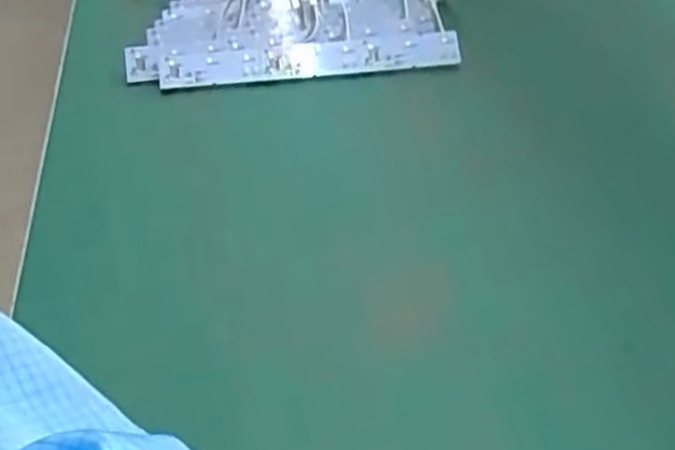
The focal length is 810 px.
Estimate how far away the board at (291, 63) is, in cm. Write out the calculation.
Edge pixels: (157, 75), (458, 46)
Actual size ≈ 20.2 cm
Size in pixels = √((458 - 157)² + (75 - 46)²) = 302 px
Depth = focal length · actual size / size in pixels = 810 · 20.2 / 302 = 54.2 cm
